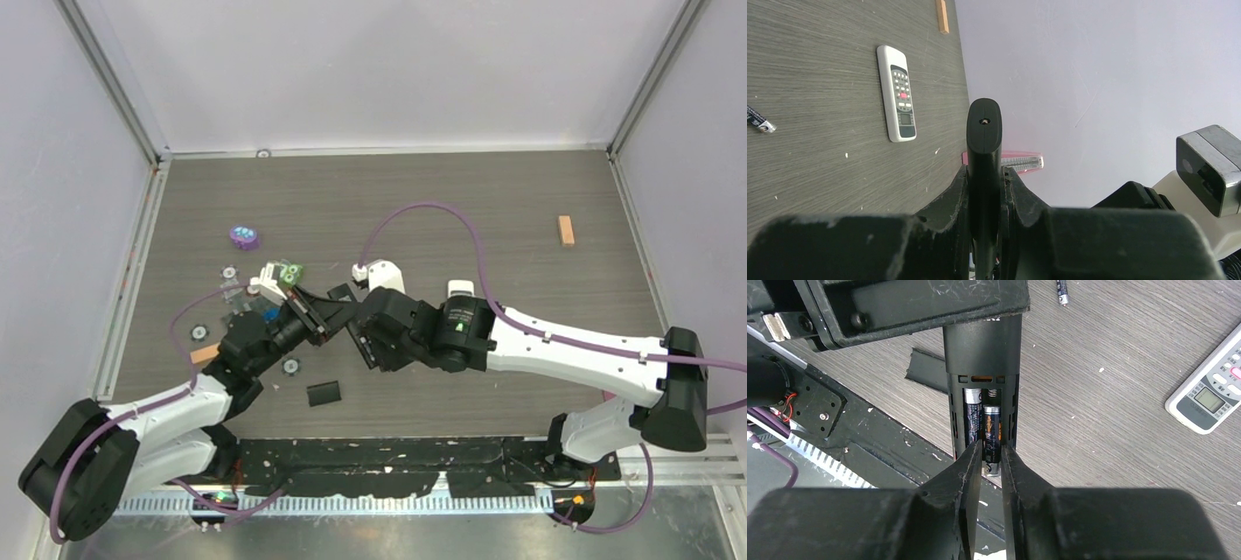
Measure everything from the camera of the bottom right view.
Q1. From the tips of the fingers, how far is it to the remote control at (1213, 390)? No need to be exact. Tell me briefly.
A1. That's about 0.25 m.

